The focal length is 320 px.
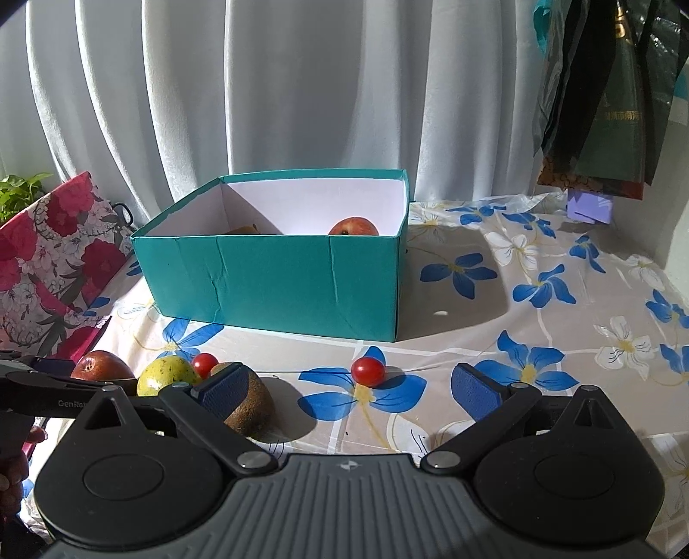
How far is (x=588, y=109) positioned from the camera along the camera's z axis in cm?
27.2

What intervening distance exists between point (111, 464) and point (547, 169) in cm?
52.8

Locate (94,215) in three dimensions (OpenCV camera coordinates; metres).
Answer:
(-0.441, -0.129, 0.419)

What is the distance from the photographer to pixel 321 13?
377mm

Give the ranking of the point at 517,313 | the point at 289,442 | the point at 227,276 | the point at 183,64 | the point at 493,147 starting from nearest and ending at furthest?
the point at 289,442
the point at 227,276
the point at 517,313
the point at 183,64
the point at 493,147

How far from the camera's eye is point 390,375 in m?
0.270

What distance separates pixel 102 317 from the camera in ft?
1.138

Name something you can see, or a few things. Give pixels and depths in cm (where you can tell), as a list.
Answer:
- brown fruit (246, 230)
- kiwi (252, 406)
- small purple box (589, 205): 36.1 cm
- red apple (354, 226): 38.2 cm
- cherry tomato (367, 371): 25.3 cm

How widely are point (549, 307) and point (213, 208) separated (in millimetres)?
477

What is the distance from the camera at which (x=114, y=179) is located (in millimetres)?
531

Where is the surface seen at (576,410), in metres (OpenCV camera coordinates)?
(0.061, 0.033, 0.066)

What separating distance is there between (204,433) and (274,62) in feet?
1.778

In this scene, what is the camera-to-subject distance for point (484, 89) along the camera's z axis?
440 mm

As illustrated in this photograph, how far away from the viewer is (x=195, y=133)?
47.1cm

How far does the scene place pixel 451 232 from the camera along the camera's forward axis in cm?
47.8

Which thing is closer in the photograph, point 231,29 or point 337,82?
point 231,29

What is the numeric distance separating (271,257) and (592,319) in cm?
36.0

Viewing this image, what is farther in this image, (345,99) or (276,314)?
(345,99)
